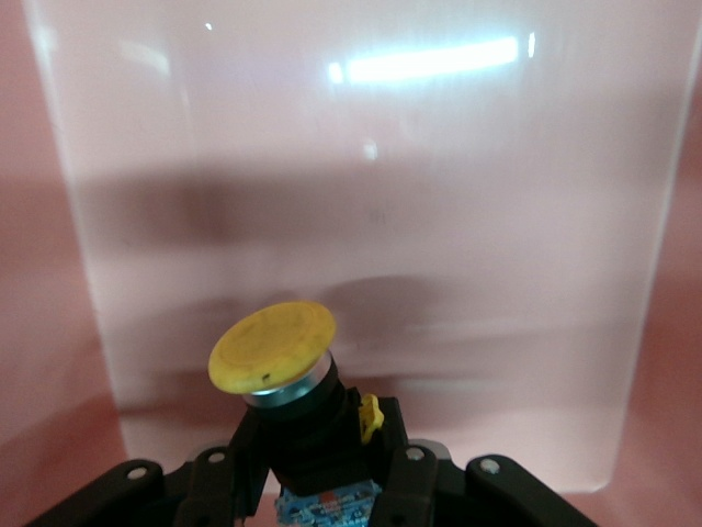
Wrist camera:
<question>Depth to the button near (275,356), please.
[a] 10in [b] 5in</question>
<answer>b</answer>
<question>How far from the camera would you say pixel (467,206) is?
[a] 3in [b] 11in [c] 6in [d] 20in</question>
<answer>c</answer>
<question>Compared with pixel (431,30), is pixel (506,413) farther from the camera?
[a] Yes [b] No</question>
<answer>a</answer>
